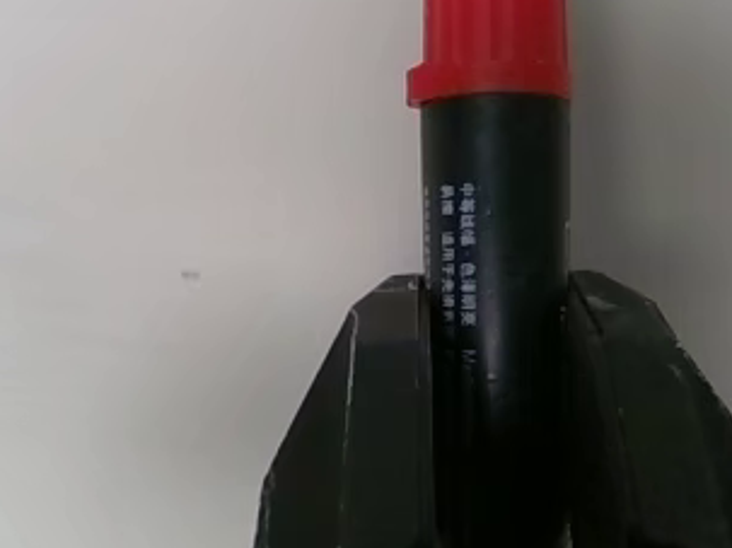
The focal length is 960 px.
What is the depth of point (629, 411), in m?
0.093
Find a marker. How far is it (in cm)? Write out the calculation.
Pixel: (489, 85)
Opposite edges: (426, 266), (566, 266)
Size in the image = 566 - 426 = 140 px
Physical size ≈ 1.7 cm
Distance = focal length * physical size / size in the image = 960 * 1.7 / 140 = 11.7 cm
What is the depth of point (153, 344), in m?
0.154
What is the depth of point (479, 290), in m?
0.113
